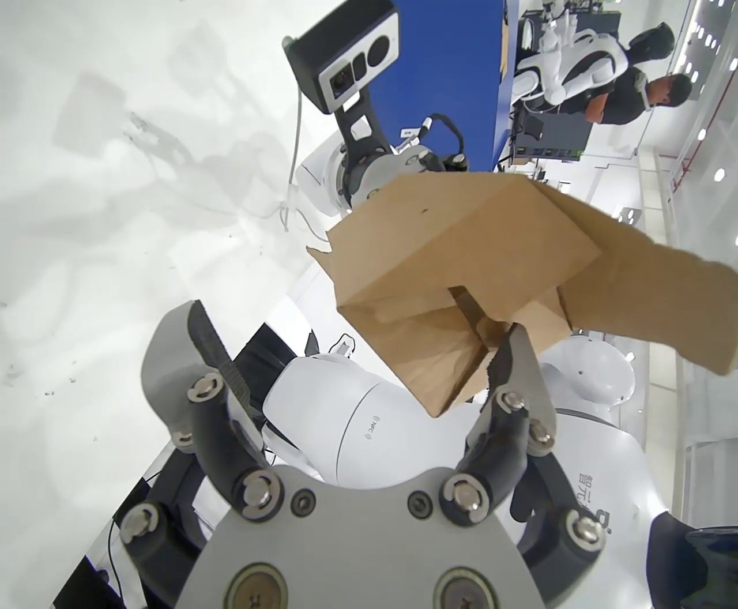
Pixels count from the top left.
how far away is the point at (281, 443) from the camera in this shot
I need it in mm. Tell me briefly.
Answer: About 545 mm.
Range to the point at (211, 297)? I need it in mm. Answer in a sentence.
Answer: That's 356 mm.
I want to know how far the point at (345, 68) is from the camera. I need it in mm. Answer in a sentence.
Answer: It's about 156 mm away.
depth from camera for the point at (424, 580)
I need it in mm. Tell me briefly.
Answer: Depth: 46 mm.
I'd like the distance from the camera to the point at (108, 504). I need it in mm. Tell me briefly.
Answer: Approximately 306 mm.
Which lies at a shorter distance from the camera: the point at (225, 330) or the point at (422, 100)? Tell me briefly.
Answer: The point at (225, 330), I think.
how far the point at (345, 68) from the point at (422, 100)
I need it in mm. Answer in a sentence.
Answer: They're about 1026 mm apart.
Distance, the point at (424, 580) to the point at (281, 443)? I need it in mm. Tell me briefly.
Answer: Approximately 568 mm.
